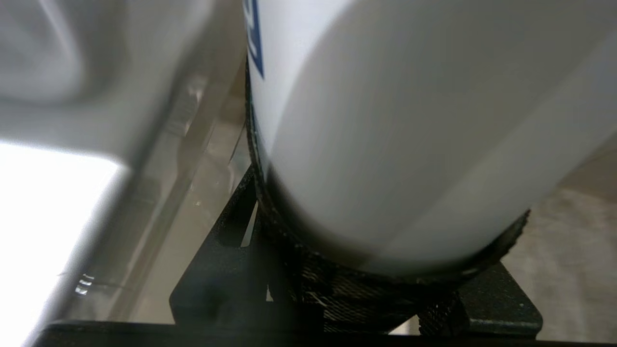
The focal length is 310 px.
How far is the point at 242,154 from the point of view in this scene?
539mm

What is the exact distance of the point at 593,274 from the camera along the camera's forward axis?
0.529 meters

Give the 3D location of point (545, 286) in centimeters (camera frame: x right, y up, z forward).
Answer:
(39.0, -18.7, 50.6)

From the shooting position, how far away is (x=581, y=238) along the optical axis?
0.558m

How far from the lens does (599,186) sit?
21.97 inches

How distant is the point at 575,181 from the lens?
0.574 meters

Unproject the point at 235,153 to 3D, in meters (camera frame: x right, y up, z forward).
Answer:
(-0.128, 0.034, 0.534)

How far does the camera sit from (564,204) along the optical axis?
0.586 metres

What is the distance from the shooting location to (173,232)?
0.461 meters

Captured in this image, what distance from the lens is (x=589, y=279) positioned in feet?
1.718

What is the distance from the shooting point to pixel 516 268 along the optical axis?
51.4 centimetres

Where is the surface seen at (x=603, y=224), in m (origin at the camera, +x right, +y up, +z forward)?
(0.557, -0.097, 0.581)

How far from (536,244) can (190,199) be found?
594 mm
